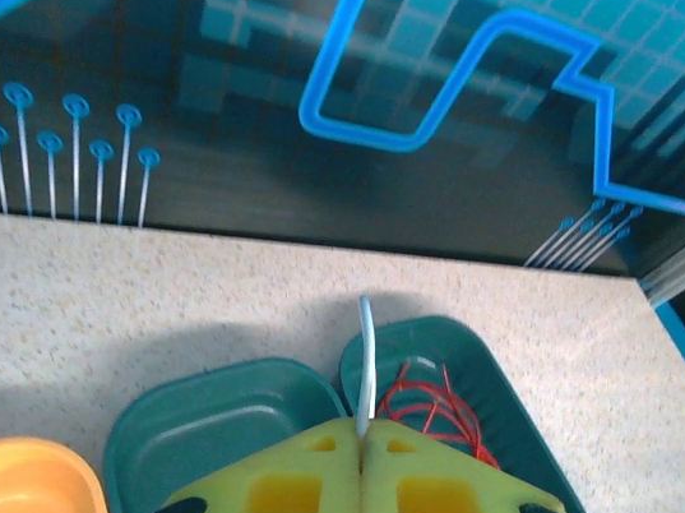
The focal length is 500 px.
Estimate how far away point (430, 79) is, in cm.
42.1
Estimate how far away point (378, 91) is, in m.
0.419
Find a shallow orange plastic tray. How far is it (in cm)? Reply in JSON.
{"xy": [24, 497], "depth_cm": 31.0}
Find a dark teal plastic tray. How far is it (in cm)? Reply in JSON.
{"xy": [206, 420], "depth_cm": 38.4}
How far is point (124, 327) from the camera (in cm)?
41.2
